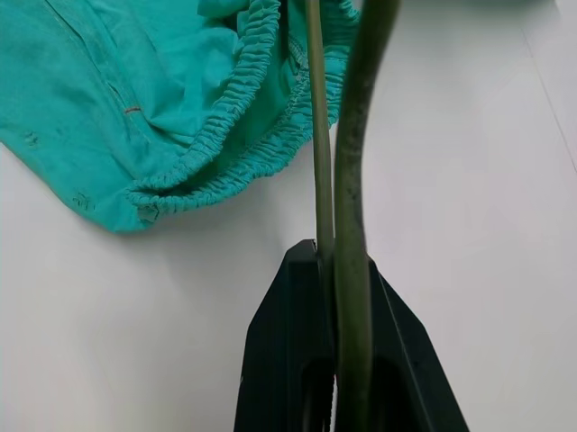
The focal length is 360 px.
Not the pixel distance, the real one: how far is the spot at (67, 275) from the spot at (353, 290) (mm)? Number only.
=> 121
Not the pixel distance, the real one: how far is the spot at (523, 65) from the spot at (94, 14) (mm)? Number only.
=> 311
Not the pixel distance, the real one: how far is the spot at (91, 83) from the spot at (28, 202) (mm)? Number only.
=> 56
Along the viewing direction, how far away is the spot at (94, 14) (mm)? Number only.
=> 156
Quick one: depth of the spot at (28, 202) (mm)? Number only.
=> 136
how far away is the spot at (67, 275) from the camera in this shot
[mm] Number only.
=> 137
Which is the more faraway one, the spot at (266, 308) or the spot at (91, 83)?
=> spot at (91, 83)
